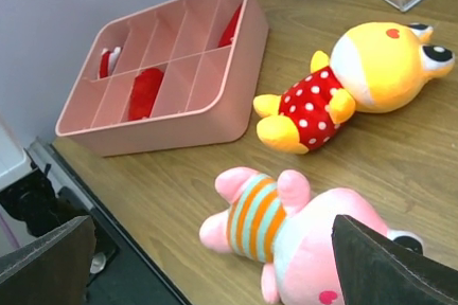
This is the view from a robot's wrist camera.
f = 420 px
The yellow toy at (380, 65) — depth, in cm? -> 39.2
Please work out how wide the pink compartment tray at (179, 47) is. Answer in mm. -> 334
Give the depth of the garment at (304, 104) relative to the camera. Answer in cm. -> 43.7
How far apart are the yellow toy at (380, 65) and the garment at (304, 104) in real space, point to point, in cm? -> 8.3
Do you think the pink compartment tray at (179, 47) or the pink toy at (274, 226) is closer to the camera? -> pink toy
